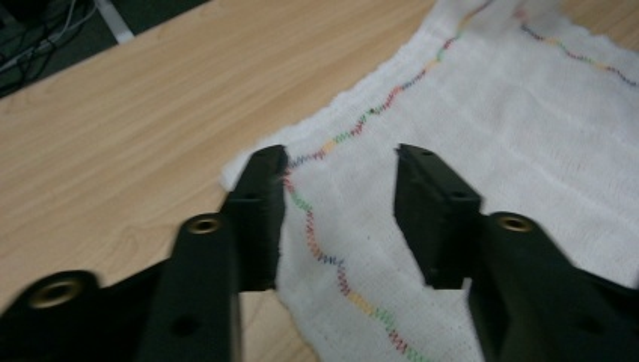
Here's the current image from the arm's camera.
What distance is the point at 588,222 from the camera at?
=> 16 centimetres
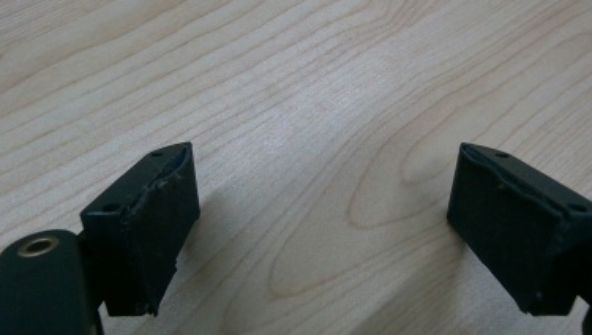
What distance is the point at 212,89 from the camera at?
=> 12 centimetres
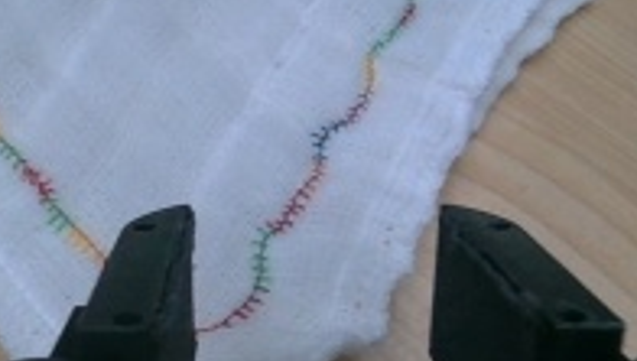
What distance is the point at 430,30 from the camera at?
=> 21 centimetres
